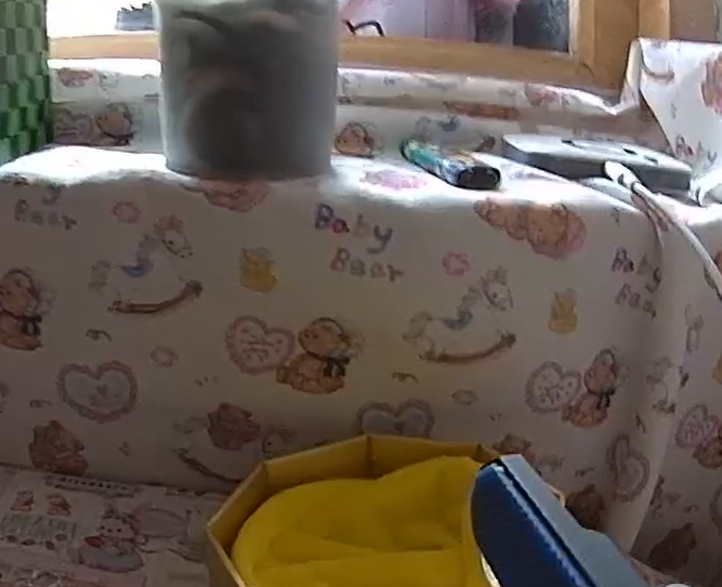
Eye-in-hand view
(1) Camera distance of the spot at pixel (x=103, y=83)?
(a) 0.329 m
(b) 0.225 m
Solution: (a)
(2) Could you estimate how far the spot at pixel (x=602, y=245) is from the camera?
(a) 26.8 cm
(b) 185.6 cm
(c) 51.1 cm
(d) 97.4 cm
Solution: (a)
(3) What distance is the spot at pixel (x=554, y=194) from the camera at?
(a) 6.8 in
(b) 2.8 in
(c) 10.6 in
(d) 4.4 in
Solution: (c)
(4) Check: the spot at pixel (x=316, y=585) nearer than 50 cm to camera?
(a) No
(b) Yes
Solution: (b)
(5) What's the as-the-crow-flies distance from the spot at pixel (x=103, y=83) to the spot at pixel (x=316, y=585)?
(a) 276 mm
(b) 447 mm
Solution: (a)
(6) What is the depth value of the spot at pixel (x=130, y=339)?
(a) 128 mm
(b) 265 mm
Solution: (b)
